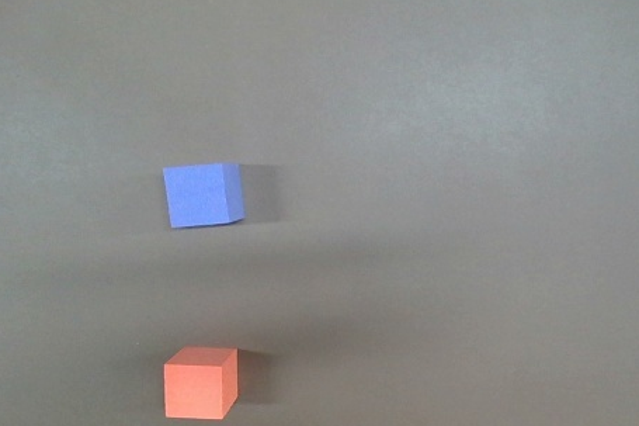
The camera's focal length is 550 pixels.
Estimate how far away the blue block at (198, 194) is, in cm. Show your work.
Real size ≈ 7.1 cm
Opposite edges: (167, 198), (240, 191)
Size in the image = sqrt((240 - 167)^2 + (198 - 191)^2) = 73 px
Depth = focal length * real size / size in the image = 550 * 7.1 / 73 = 53.5 cm
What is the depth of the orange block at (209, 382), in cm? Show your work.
Real size ≈ 7.7 cm
Opposite edges: (165, 382), (238, 382)
Size in the image = 238 - 165 = 73 px
Depth = focal length * real size / size in the image = 550 * 7.7 / 73 = 58.0 cm
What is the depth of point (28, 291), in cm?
61.6
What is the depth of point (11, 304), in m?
0.619
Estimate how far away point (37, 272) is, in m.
0.613
